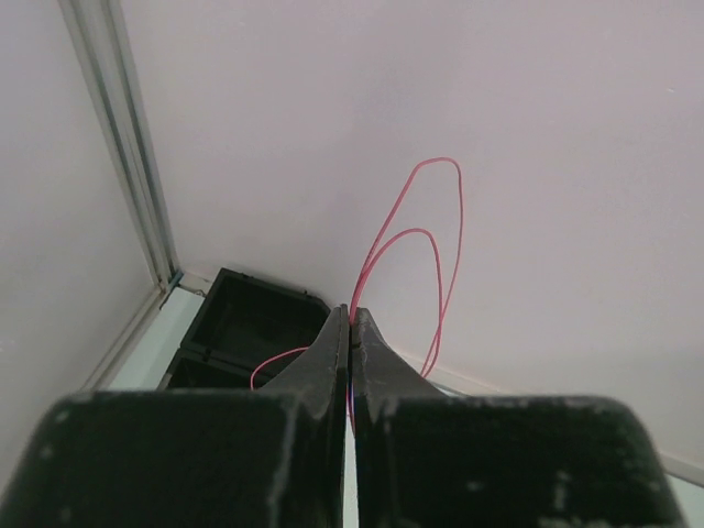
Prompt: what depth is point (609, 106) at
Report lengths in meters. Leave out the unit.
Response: 0.293

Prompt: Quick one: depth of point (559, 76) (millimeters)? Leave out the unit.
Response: 288

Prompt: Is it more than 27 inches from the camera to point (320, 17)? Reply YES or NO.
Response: NO.

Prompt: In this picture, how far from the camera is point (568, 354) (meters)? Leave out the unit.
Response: 0.529

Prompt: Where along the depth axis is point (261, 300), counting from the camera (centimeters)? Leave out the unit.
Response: 60.8

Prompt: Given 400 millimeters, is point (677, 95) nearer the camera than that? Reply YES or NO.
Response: YES.

